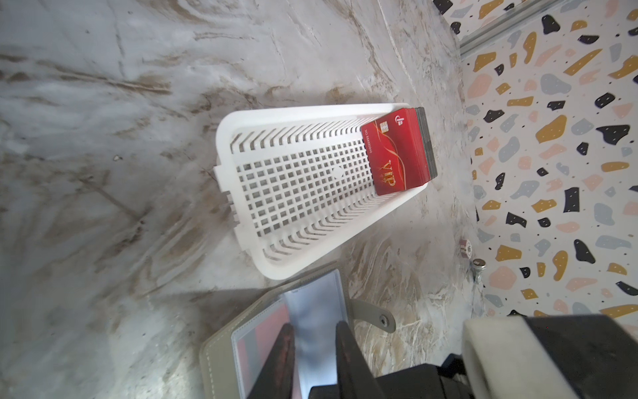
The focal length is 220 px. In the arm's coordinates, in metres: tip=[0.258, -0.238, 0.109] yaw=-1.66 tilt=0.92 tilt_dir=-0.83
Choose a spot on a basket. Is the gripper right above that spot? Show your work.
Basket: pixel (224, 138)
Spot straight below the gripper: (231, 297)
Error right in the image: about -0.025 m
Error up in the image: about 0.093 m
Image right, in the arm's axes = (cos(yaw), sin(yaw)) = (cos(-1.66), sin(-1.66)) = (-0.089, -0.996)
Image up, in the arm's axes = (-sin(yaw), cos(yaw)) = (0.996, -0.089)
Move = error right * image right + error up * image up = -0.025 * (-0.089, -0.996) + 0.093 * (0.996, -0.089) = (0.095, 0.017) m
Goal = tip + move = (0.258, -0.238) + (0.095, 0.017) = (0.353, -0.221) m
Length of the move = sqrt(0.095^2 + 0.017^2) = 0.097 m
Lined up (within 0.02 m)? 0.097 >= 0.02, so no
